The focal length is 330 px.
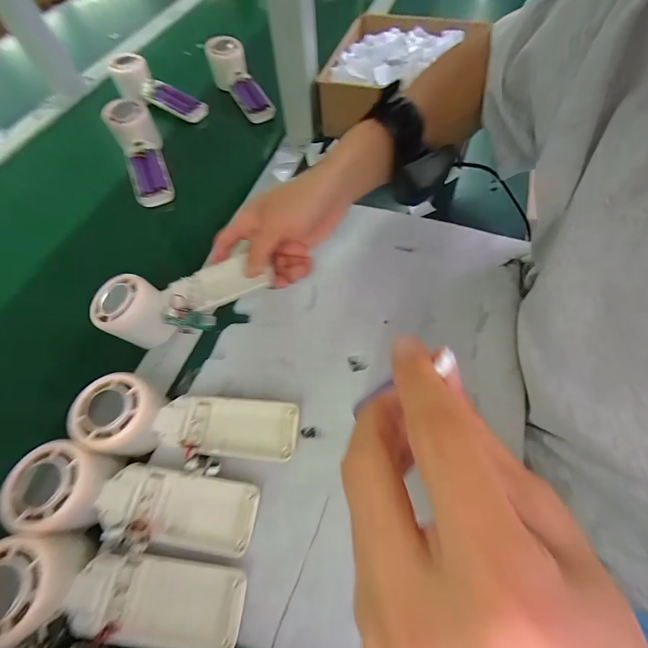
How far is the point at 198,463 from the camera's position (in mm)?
237

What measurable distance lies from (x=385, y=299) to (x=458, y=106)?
0.675ft

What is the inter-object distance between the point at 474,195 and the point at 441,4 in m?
0.74

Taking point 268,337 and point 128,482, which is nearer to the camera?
point 128,482

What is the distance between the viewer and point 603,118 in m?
0.20

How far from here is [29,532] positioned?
21.0 cm

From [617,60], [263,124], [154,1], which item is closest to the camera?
[617,60]

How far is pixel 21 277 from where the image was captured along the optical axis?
1.734 ft

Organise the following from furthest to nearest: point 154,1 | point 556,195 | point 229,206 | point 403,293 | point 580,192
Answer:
point 154,1 > point 229,206 > point 403,293 > point 556,195 > point 580,192

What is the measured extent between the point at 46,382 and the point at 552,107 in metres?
0.53

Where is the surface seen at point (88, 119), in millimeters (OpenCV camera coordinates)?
(-382, -332, 530)

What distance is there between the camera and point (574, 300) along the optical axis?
0.732 feet

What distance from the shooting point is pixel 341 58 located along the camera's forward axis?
44.4 centimetres

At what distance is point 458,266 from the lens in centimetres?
35.1

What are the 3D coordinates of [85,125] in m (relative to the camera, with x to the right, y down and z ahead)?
(-0.384, -0.320, 0.528)

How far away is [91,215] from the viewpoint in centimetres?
55.5

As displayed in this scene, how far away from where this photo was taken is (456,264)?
35.2cm

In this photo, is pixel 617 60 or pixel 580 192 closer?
pixel 617 60

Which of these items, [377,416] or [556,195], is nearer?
[377,416]

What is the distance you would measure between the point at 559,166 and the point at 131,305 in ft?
1.18

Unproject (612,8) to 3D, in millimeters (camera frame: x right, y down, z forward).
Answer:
(159, -174, 181)

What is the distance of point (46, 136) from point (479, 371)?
66.1cm

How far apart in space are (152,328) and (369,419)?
0.26m
